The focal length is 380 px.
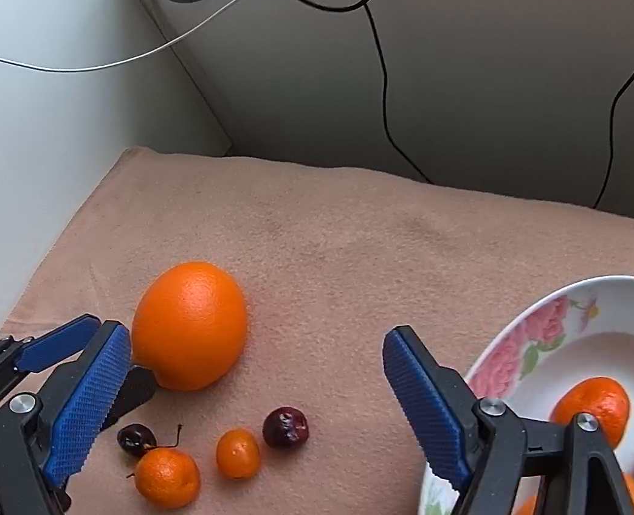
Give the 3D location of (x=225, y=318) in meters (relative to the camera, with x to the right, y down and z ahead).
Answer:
(-0.048, 0.033, 0.194)

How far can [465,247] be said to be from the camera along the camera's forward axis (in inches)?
8.39

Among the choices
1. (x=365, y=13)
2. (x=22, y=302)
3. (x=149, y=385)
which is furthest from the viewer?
(x=22, y=302)

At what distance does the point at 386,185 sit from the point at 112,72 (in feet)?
1.078

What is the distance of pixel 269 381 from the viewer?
8.09 inches

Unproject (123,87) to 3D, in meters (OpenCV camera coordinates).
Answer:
(-0.219, -0.196, 0.357)

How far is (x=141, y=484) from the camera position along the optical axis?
15.8 cm

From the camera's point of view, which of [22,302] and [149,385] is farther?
[22,302]

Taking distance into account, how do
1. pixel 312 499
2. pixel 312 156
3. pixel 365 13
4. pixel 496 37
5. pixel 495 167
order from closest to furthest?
pixel 312 499 < pixel 496 37 < pixel 365 13 < pixel 495 167 < pixel 312 156

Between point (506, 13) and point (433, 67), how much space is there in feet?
0.294

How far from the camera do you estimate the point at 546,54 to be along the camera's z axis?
0.769 feet

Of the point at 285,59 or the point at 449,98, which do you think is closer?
the point at 449,98

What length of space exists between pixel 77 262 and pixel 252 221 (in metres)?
0.191

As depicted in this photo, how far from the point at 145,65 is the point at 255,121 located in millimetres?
165

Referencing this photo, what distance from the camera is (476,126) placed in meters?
0.331

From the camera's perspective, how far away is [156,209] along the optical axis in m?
0.313

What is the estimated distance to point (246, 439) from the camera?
0.177 m

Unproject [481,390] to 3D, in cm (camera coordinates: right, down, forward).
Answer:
(7.4, 5.8, 14.7)

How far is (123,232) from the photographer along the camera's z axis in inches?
12.27

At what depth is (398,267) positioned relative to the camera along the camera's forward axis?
220 mm

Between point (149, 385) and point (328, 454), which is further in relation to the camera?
point (328, 454)

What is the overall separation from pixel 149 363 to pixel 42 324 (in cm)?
19.2

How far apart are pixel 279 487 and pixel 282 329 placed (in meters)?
0.093
